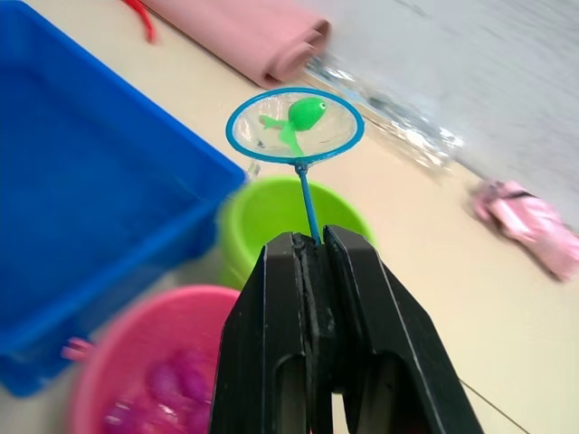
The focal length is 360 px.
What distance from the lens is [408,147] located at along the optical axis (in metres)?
0.557

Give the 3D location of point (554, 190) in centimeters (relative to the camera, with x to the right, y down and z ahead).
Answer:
(42.0, -3.6, 55.9)

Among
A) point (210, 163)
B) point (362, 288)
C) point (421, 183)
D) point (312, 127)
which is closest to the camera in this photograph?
point (362, 288)

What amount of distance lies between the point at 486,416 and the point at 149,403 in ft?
0.913

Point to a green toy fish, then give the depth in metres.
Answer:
(302, 114), 0.193 metres

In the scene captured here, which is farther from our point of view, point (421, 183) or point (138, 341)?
point (421, 183)

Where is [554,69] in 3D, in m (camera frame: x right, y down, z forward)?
(0.367, -0.200, 0.489)

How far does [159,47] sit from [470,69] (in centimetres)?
46.3

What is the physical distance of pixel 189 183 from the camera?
1.041ft

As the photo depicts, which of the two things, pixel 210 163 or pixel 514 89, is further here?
pixel 514 89

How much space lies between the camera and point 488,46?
1.670 feet

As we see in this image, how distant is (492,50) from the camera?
509 mm

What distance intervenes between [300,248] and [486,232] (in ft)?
1.627

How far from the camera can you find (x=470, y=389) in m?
0.317

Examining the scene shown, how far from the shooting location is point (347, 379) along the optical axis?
0.064 metres

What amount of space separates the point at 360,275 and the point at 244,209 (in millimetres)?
185

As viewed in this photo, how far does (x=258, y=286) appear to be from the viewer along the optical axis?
6.7 centimetres

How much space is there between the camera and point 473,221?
1.643 ft
